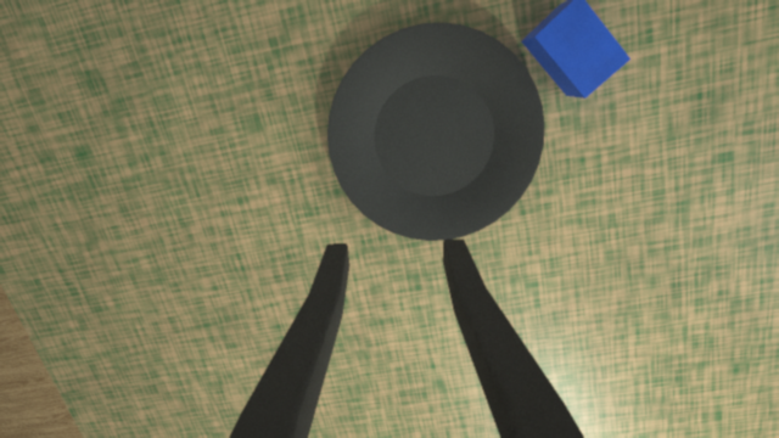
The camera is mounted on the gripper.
Give the fingertip-relative position of the block at (576, 49), gripper frame. (Unit: mm) -> You'd move 152mm to the right, 52mm up and 236mm forward.
Operator question: is the plate at (436, 132) on the right of the gripper? -> Yep
What is the projected distance from the fingertips to the plate at (436, 132) along the approach direction in mm? -> Still 277mm.
